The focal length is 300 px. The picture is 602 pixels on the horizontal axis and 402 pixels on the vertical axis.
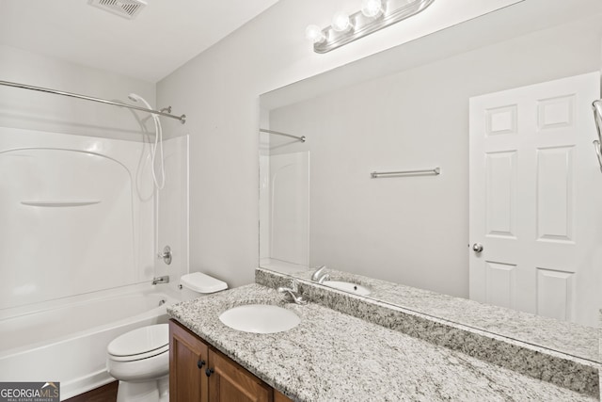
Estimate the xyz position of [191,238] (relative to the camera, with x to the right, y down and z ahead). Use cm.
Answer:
(-90, 31, 248)

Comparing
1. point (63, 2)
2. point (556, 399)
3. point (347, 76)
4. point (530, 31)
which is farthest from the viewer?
point (63, 2)

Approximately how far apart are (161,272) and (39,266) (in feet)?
2.94

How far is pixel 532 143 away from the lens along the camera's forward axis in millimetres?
912

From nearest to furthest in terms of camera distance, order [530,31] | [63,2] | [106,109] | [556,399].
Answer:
1. [556,399]
2. [530,31]
3. [63,2]
4. [106,109]

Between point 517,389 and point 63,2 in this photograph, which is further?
point 63,2

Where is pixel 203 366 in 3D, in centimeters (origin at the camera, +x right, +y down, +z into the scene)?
(-39, 66, 121)

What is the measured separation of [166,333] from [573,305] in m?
2.24

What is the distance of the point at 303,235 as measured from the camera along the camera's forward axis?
1.63 meters

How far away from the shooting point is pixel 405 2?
1.20m

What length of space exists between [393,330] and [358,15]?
1324 mm

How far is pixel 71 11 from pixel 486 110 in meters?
2.30

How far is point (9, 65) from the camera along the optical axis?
7.32 ft

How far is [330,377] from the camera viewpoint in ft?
2.81

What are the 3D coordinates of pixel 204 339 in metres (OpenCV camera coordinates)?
(-0.38, 0.55, 1.20)

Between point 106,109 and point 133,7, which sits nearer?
point 133,7

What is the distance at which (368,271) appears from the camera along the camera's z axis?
135 centimetres

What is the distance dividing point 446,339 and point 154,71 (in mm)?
2939

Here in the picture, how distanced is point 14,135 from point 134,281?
1487mm

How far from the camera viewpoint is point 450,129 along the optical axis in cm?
109

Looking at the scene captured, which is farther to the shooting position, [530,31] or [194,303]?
[194,303]

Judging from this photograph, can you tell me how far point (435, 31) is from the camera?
3.74 ft

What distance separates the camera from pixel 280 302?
1505 millimetres
